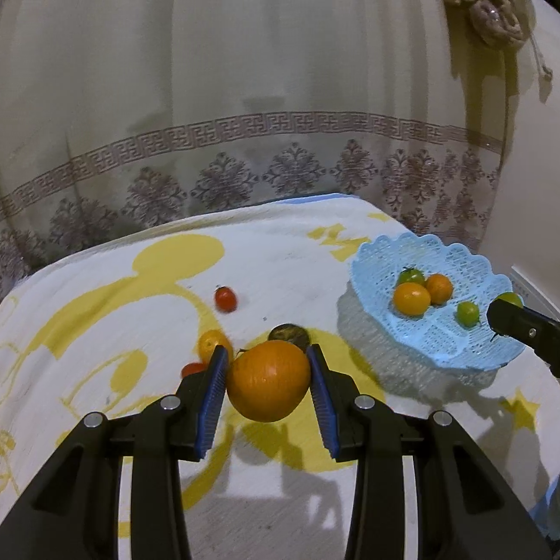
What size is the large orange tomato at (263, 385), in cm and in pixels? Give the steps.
Actual size: about 3.7 cm
Edge pixels: (231, 403), (308, 360)
Size in the image = sqrt((308 - 231)^2 + (403 - 360)^2) = 88 px
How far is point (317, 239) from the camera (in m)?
0.388
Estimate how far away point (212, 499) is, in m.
0.151
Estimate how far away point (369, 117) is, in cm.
49.7
